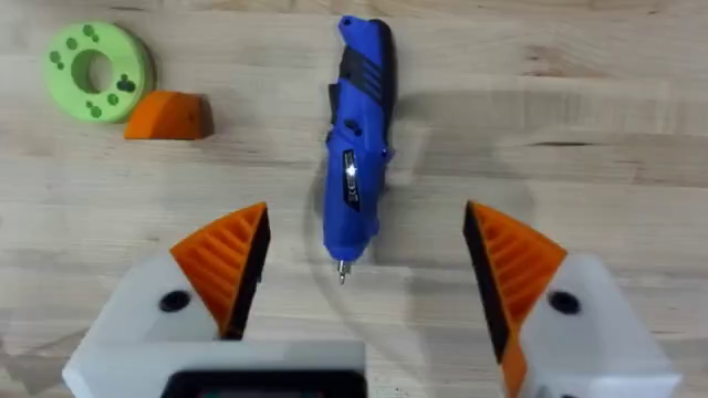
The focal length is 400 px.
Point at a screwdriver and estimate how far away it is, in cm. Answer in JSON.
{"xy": [358, 149], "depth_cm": 32.8}
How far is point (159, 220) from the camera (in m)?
0.386
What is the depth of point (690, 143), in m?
0.358
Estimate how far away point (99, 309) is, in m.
0.401
